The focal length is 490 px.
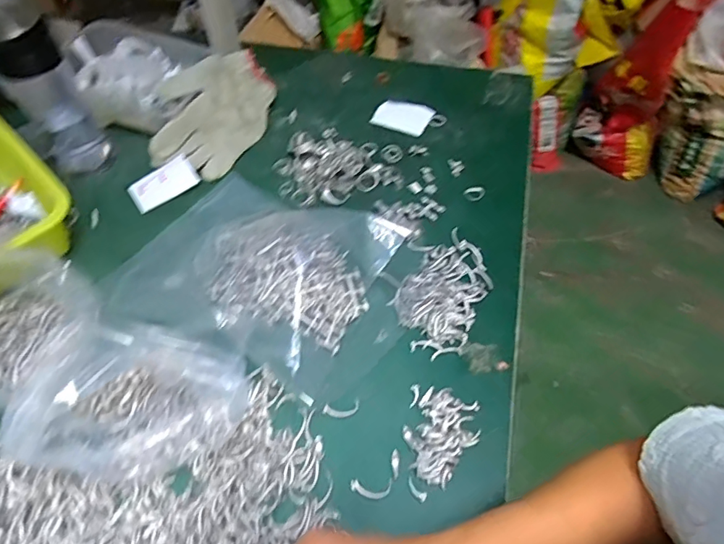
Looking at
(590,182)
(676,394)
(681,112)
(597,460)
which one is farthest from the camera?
(590,182)

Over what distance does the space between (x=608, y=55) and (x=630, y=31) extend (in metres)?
0.21

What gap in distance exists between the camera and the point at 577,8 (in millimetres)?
1311

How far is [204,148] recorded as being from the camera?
0.62 m

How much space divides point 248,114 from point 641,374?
113.1cm

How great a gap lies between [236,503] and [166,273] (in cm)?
24.1

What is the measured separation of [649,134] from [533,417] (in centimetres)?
102.2

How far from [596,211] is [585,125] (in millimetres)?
293

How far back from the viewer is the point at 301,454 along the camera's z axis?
0.41 m

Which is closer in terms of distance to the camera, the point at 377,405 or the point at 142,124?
the point at 377,405

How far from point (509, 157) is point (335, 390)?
0.37 m

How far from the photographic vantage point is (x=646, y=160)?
1.61 meters

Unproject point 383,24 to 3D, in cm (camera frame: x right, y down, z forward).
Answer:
(6.5, -72.8, 144.1)

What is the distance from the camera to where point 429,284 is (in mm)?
505

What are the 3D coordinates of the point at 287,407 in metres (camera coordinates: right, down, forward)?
(-0.066, 0.120, 0.435)

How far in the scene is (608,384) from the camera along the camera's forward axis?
1.22m

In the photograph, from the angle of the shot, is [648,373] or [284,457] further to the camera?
[648,373]

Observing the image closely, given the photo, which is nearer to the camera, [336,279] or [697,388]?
[336,279]

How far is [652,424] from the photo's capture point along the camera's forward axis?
118.3 centimetres

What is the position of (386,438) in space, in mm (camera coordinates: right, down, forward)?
(21, 144, 423)

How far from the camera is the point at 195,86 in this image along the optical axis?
0.63m

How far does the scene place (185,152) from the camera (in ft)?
2.02

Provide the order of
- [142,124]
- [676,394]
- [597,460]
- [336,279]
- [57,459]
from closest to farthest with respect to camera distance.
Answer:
[597,460], [57,459], [336,279], [142,124], [676,394]
